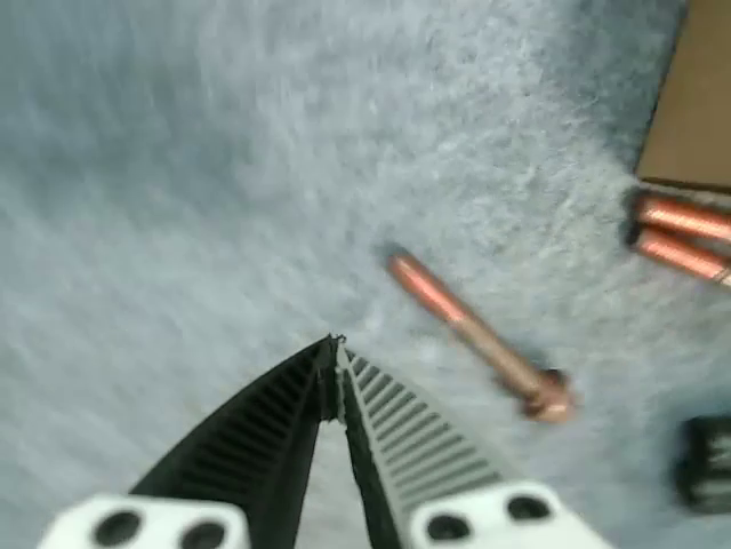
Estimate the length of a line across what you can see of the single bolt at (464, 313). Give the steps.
True size ≈ 7.7 cm
Endpoints: (400, 249), (567, 416)
Apparent size = sqrt((567 - 400)^2 + (416 - 249)^2) = 236 px
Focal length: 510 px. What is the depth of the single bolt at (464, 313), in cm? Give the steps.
Depth = focal length * true size / apparent size = 510 * 7.7 / 236 = 16.6 cm
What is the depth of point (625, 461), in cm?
18.7
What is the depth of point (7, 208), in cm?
16.7
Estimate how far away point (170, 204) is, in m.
0.166
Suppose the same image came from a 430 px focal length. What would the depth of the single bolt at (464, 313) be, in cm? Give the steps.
Depth = focal length * true size / apparent size = 430 * 7.7 / 236 = 14.0 cm
